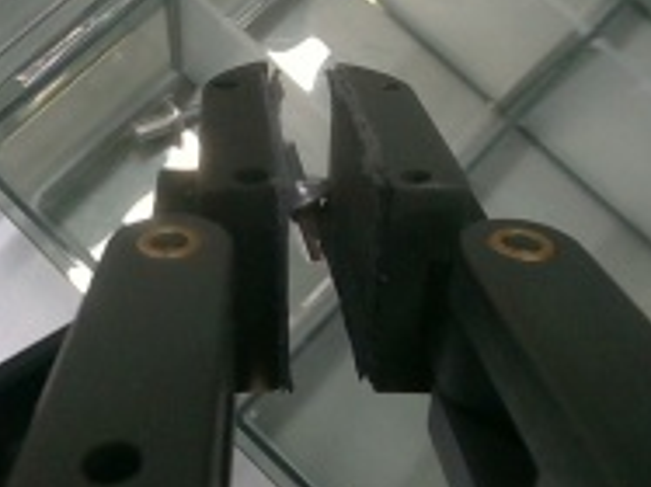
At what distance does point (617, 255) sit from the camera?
0.600 ft

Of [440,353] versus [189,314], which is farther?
[440,353]

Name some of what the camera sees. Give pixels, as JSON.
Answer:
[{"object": "small shiny metal screw", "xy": [308, 206]}]

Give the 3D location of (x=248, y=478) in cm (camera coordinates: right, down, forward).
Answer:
(-1.6, 4.9, 15.9)

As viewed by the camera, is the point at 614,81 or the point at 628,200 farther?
the point at 628,200

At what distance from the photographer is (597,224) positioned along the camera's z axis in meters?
0.183

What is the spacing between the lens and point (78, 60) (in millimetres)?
133

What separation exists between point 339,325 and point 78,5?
91mm

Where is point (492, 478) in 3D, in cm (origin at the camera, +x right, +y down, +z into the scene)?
(1.7, 2.4, 8.1)

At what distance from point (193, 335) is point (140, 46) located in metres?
0.124

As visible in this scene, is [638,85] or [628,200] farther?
[628,200]

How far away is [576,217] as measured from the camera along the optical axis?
7.21 inches

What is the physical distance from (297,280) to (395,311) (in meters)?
0.081

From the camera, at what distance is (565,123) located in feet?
0.563

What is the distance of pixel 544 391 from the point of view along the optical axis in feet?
0.209

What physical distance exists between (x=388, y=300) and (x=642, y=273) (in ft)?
0.374

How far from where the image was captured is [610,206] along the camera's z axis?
0.605 feet

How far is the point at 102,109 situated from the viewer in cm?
16.9
